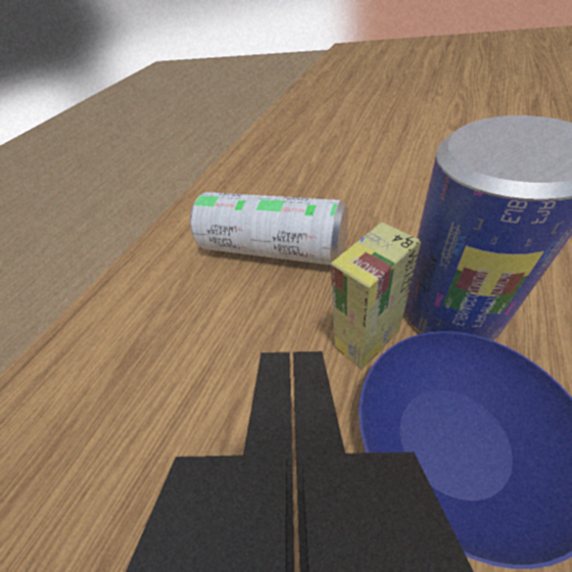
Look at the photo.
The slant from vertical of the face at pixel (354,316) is 0°.
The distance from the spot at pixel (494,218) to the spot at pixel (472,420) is 116 millimeters.
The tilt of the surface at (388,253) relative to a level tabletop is 0°.
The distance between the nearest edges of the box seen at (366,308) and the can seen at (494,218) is 9 millimeters.
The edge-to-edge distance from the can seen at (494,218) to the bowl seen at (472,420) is 6 millimeters.
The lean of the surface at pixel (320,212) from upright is 74°.
